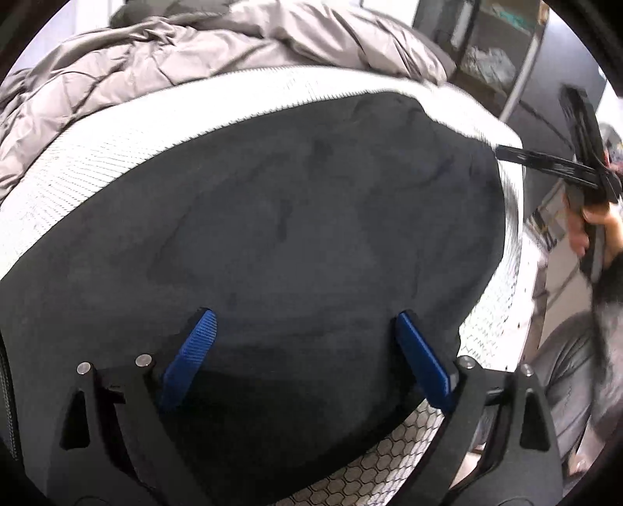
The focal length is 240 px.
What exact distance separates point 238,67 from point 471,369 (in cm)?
60.8

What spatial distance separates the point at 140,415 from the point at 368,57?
679mm

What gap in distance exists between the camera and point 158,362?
0.067 m

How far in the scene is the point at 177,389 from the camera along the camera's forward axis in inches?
2.62

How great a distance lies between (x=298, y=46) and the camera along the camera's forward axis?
0.414 m

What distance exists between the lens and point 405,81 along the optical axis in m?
0.486

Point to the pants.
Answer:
[273,218]

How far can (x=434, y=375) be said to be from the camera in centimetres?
7.1

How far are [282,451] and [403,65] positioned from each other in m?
0.733

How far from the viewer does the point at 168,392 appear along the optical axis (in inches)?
2.34

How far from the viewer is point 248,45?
407mm

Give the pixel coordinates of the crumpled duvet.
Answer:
(176, 50)

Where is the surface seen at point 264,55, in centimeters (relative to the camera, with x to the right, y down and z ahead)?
(-9.9, -45.4, 42.5)

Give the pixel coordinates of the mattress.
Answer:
(117,156)

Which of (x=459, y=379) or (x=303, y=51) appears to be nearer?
(x=459, y=379)

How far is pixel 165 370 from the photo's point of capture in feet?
0.210

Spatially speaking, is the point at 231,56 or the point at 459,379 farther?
the point at 231,56

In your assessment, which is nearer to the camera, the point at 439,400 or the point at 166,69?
the point at 439,400

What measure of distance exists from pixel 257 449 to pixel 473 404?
0.096 meters

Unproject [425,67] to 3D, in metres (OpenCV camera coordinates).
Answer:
(0.329, -0.494, 0.455)
